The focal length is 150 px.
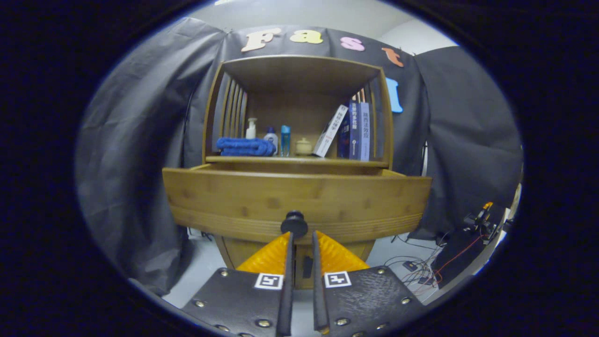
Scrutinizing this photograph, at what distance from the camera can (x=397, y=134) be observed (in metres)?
0.799

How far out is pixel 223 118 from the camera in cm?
46.0

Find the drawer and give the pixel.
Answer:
(299, 198)

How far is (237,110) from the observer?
58.4 centimetres

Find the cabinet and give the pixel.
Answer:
(243, 250)

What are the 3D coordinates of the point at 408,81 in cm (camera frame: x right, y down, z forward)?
(80.7, -81.9, 72.6)

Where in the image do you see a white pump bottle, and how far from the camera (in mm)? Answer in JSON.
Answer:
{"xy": [252, 128], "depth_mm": 647}

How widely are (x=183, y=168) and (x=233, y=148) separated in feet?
1.638

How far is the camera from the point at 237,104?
22.34 inches

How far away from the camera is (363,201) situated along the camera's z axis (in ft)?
0.552

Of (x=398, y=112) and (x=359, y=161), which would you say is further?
(x=398, y=112)

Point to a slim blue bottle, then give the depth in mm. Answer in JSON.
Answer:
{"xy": [285, 140], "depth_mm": 651}

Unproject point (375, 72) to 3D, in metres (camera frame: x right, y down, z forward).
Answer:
(0.259, -0.419, 0.377)

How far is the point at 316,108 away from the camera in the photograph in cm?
71.0

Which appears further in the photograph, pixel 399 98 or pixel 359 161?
pixel 399 98

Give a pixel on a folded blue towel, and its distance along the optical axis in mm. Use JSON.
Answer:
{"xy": [245, 146], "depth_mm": 431}

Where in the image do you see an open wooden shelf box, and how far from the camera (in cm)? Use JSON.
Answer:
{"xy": [299, 70], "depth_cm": 43.5}

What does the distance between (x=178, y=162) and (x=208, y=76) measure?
2.007 feet

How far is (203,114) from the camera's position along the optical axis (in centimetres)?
65.8

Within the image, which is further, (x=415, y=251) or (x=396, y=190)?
(x=415, y=251)

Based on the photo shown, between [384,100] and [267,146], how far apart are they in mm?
402

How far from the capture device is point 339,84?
536 mm

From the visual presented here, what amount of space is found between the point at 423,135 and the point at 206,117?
1.269 metres
